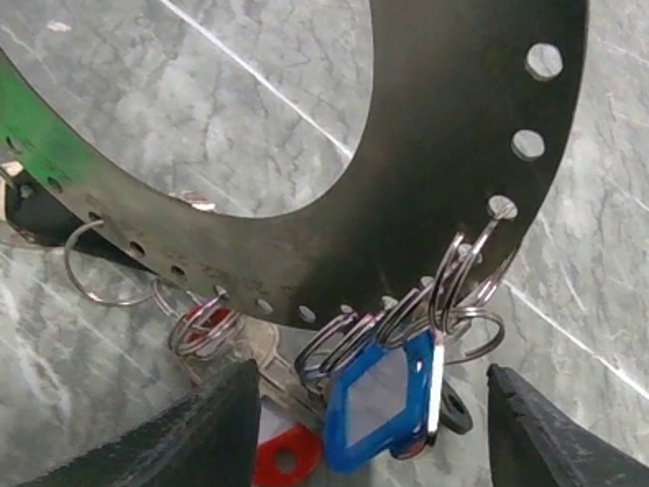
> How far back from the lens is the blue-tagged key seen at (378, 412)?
Estimated at 14cm.
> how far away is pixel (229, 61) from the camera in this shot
Approximately 23cm.
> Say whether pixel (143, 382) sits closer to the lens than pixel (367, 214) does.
no
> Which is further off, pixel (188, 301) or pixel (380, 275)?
Pixel (188, 301) is deeper.
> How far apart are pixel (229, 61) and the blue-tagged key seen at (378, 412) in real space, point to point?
Roughly 13cm.
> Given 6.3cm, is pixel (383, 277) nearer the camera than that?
no
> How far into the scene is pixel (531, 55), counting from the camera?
9cm.
